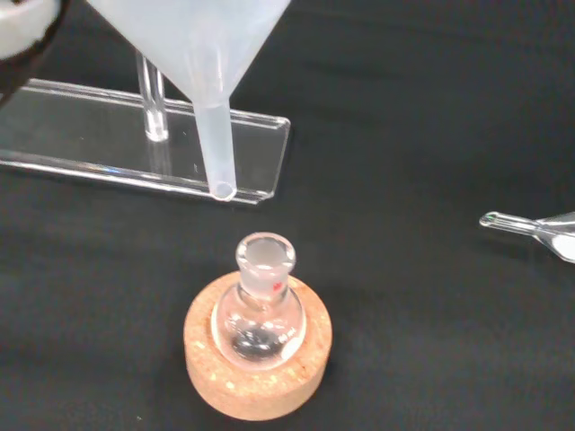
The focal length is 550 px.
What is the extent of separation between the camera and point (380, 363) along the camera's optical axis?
317mm

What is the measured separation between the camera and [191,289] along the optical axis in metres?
0.34

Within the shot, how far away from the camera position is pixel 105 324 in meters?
0.32

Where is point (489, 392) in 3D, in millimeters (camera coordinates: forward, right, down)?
(311, 112, 99)

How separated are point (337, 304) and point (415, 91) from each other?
0.27 metres

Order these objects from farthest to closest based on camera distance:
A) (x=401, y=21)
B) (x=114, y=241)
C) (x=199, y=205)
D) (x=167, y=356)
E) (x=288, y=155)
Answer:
(x=401, y=21) → (x=288, y=155) → (x=199, y=205) → (x=114, y=241) → (x=167, y=356)

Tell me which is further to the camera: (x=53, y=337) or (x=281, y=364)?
(x=53, y=337)

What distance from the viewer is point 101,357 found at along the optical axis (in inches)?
11.97

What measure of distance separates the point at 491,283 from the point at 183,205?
217 millimetres

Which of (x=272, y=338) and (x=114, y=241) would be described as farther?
(x=114, y=241)

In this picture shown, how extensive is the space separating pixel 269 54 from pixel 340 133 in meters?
0.14

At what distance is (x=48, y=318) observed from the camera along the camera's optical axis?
31.8 cm

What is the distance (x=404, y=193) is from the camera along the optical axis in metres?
0.42

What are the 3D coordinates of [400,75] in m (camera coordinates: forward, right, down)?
(0.538, 0.107, -0.138)

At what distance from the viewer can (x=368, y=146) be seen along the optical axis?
0.46 metres

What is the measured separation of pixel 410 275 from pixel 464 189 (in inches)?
4.12

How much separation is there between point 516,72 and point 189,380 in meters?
0.45

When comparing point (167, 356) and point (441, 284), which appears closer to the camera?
point (167, 356)

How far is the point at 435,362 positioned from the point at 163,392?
15.4 cm

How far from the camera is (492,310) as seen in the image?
351mm

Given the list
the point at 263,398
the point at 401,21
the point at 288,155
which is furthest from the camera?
the point at 401,21

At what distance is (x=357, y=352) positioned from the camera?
1.053 feet

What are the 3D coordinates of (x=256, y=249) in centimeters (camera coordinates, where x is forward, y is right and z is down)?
(25.1, -1.5, 1.5)
